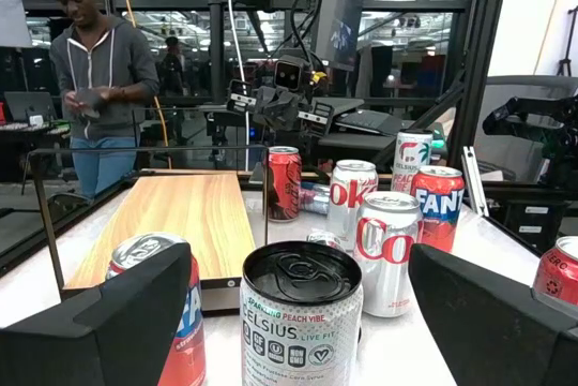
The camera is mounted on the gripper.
1. Which side of the gripper, left or right, faces toward the Diet Coke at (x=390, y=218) in the camera image?
right
2. For someone looking through this camera's viewfinder, is the Diet Coke on their left or right?
right
